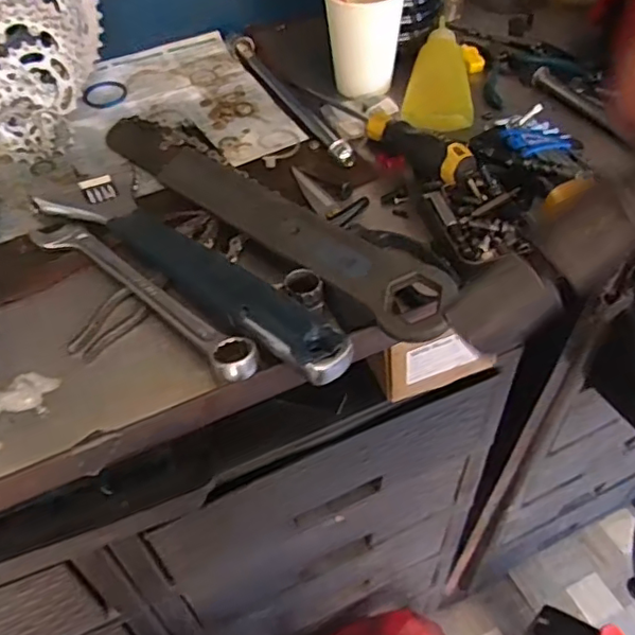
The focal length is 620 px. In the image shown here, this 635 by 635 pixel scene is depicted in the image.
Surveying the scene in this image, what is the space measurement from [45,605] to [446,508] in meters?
0.45

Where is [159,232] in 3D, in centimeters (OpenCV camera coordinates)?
(-10.9, -5.9, 42.1)

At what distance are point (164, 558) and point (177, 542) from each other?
0.02m

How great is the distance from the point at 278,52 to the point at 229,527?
48.4 cm

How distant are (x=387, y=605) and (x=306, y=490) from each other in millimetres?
504

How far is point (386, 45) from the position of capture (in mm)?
535

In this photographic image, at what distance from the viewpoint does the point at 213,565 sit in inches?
21.93

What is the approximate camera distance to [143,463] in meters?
0.41

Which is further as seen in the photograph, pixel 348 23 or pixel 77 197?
pixel 348 23

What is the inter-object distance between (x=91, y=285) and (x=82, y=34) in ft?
0.87

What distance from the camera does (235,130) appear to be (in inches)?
20.96

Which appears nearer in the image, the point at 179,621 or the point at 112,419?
the point at 112,419

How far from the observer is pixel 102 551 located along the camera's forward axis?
461 mm

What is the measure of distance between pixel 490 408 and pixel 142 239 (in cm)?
35.1

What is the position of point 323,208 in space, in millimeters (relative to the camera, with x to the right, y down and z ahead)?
(5, -81, 455)

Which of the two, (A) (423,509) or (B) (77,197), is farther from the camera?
(A) (423,509)

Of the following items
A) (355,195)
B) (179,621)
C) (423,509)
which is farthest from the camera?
(423,509)

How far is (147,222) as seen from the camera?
0.43 meters

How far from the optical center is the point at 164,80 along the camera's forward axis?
1.902ft

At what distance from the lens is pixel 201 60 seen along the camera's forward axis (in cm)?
60.0

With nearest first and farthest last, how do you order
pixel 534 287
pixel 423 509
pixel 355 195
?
pixel 534 287 → pixel 355 195 → pixel 423 509

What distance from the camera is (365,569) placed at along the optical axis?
2.541 ft

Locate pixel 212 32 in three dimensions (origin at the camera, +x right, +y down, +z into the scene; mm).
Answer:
(-108, -295, 619)
